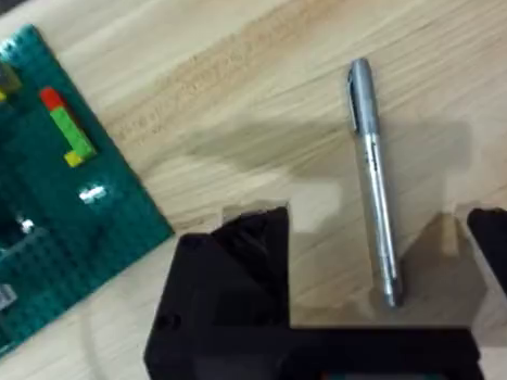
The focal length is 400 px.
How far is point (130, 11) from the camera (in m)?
0.247
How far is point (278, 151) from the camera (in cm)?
23.5
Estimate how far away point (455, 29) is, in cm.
23.6
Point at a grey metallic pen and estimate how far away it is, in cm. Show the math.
Location: (362, 92)
Edge pixels: (356, 60), (391, 306)
Span in the image = sqrt((391 - 356)^2 + (306 - 60)^2) = 248 px
Actual span ≈ 14.0 cm
Distance = focal length * actual span / span in the image = 400 * 14.0 / 248 = 22.6 cm
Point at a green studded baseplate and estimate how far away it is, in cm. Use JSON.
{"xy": [89, 238], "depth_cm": 23.3}
